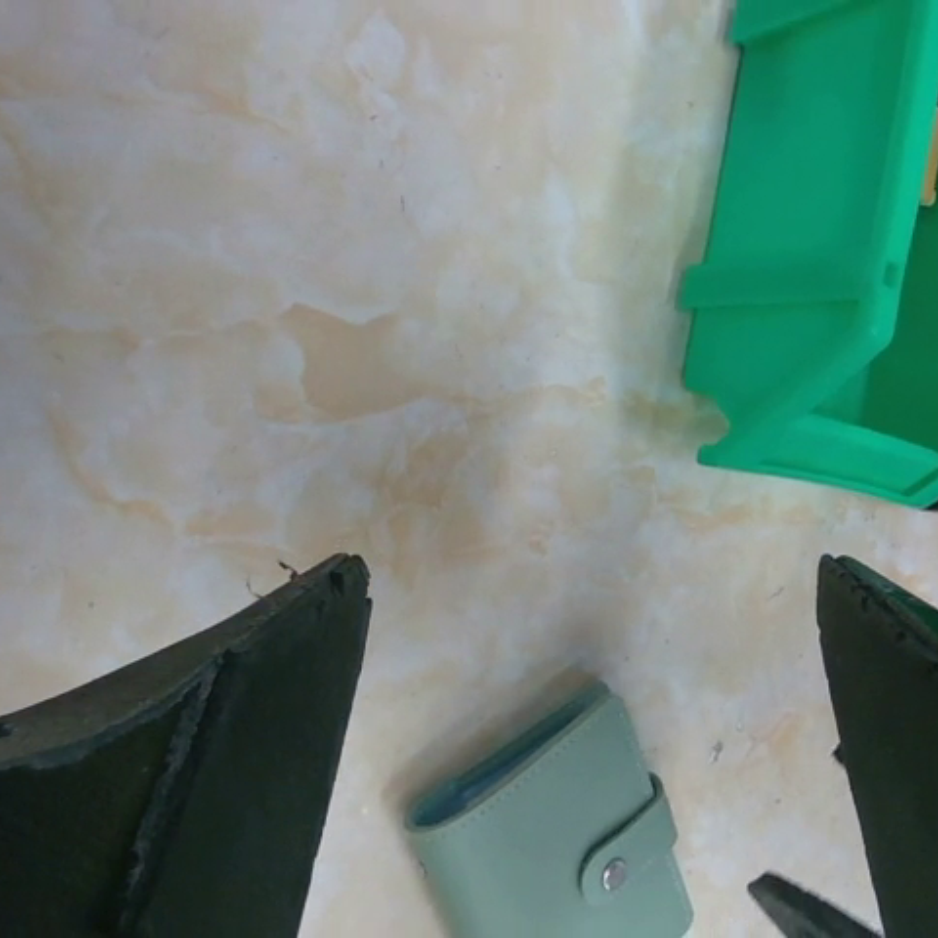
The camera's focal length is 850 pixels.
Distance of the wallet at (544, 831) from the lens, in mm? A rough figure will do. 248 millimetres.
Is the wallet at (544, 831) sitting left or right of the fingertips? Left.
